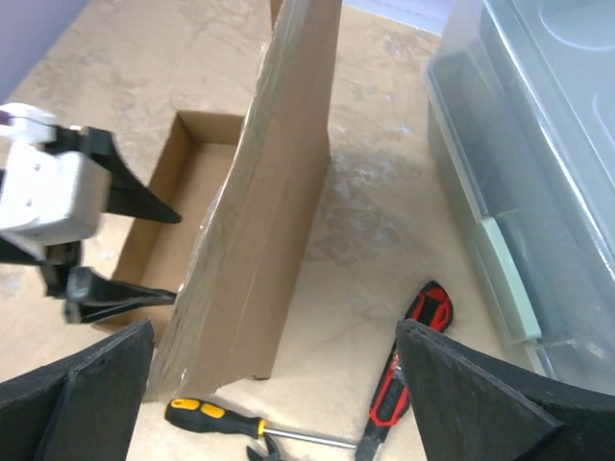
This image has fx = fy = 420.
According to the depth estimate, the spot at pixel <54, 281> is 27.4 cm from the camera.
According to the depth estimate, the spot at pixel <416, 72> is 52.0 cm from the camera.
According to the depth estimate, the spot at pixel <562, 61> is 25.8 cm from the camera.
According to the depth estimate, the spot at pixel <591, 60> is 25.5 cm from the camera.
